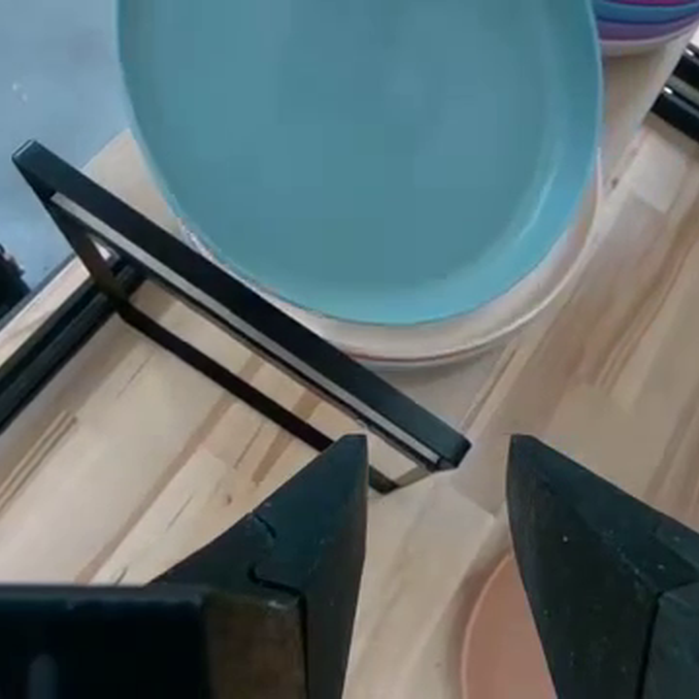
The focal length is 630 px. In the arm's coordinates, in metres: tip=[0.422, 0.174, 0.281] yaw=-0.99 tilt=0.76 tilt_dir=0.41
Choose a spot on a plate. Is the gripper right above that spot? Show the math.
Plate: pixel (369, 129)
Where the gripper would land: (332, 574)
Gap right in the image ≈ -0.003 m
Gap up in the image ≈ 0.162 m
Image right, in the arm's axes = (cos(yaw), sin(yaw)) = (cos(-0.99), sin(-0.99)) = (0.549, -0.836)
Image up, in the arm's axes = (-sin(yaw), cos(yaw)) = (0.836, 0.549)
Move = gap right * image right + gap up * image up = -0.003 * (0.549, -0.836) + 0.162 * (0.836, 0.549) = (0.134, 0.091) m
New position = tip + move = (0.422, 0.174) + (0.134, 0.091) = (0.556, 0.265) m
Length of the move = sqrt(0.134^2 + 0.091^2) = 0.162 m
Lined up (within 0.02 m)? 0.162 >= 0.02, so no
